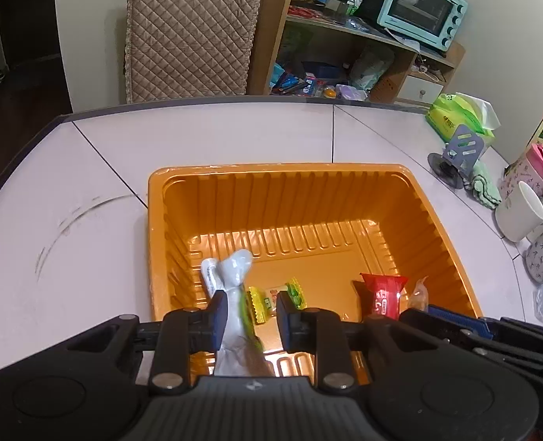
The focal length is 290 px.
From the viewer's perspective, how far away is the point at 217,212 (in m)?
0.27

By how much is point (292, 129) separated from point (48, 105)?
202.1cm

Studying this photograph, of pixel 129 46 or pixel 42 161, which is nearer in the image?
pixel 42 161

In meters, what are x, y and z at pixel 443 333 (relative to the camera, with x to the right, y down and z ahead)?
(0.099, 0.063, 0.136)

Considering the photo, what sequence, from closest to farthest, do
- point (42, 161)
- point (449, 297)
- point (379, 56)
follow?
point (449, 297) < point (42, 161) < point (379, 56)

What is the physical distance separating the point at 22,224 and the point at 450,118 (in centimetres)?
74.7

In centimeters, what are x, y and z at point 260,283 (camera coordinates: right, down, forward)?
(-1.0, 5.8, 26.2)

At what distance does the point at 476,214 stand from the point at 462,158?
0.10m

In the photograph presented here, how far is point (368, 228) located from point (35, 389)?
335mm

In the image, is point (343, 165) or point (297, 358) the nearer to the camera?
point (297, 358)

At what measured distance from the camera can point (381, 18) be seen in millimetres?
847

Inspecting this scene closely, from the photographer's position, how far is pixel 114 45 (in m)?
0.90

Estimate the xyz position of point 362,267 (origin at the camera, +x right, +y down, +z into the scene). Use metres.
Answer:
(0.097, 0.049, 0.298)

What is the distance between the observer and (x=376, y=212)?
330 mm

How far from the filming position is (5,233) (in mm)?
220

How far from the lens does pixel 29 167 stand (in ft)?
0.91

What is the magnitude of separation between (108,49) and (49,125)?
0.86 m

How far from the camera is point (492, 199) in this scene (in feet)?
1.43

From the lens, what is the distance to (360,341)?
0.09 metres

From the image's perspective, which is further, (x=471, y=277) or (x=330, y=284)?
(x=471, y=277)

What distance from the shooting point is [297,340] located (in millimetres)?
100

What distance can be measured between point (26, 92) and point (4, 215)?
7.617ft

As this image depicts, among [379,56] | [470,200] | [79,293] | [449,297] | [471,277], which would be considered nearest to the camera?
[79,293]
